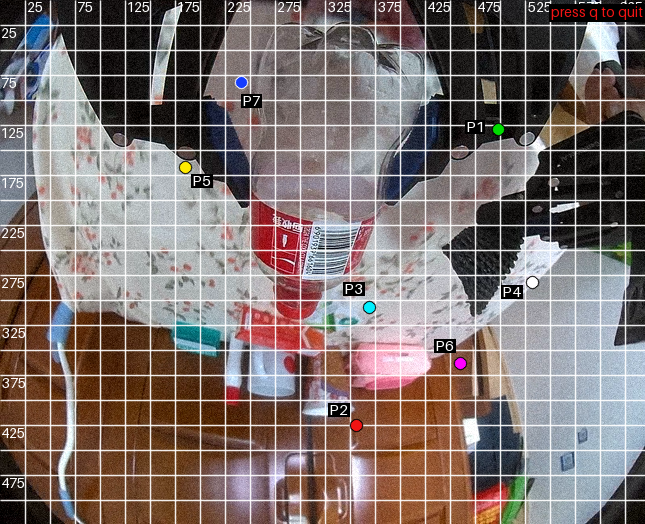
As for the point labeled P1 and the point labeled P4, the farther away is the point labeled P4.
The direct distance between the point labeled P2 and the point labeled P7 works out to 54.0 cm.
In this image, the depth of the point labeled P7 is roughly 13.9 cm.
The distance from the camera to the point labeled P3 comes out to 35.9 cm.
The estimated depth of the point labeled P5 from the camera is 18.4 cm.
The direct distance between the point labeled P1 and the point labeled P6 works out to 99.6 cm.
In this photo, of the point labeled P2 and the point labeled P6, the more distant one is the point labeled P6.
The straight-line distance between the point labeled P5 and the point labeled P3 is 29.9 cm.
